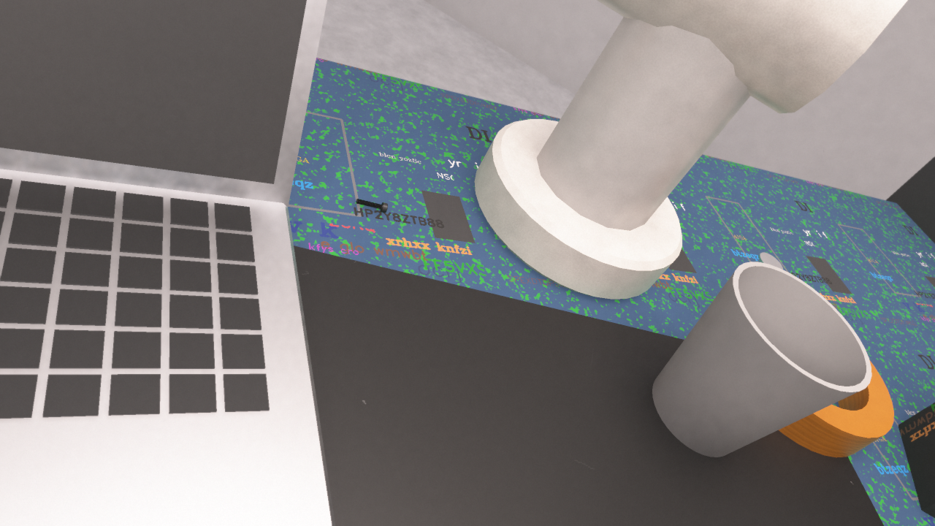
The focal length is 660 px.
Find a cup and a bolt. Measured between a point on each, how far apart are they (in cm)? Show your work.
Cup: at (747, 373), depth ≈ 30.7 cm
Bolt: at (373, 204), depth ≈ 37.5 cm
Difference across the image ≈ 20.2 cm
Depth difference = 37.5 - 30.7 = 6.8 cm
Distance = √(difference across the image² + depth difference²) = √(20.2² + 6.8²) = 21.3 cm
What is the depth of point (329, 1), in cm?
225.4
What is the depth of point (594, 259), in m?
0.382
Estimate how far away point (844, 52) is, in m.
0.296
